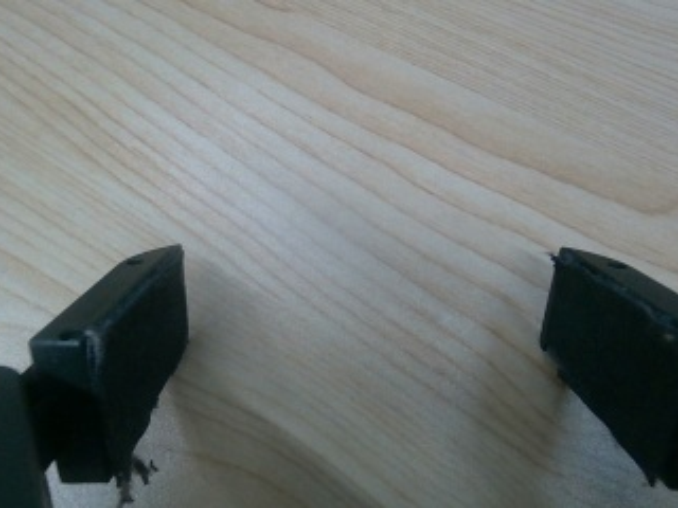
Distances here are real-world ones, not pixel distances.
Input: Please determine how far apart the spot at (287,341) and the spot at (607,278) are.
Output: roughly 0.063 m
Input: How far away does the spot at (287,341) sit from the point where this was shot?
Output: roughly 0.102 m
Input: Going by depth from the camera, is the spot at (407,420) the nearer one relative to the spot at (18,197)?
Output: yes
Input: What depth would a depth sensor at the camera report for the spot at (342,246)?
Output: roughly 0.113 m
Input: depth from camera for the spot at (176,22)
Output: roughly 0.150 m
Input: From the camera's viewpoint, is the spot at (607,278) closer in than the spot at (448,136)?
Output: yes
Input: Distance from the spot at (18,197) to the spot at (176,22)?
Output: roughly 0.077 m
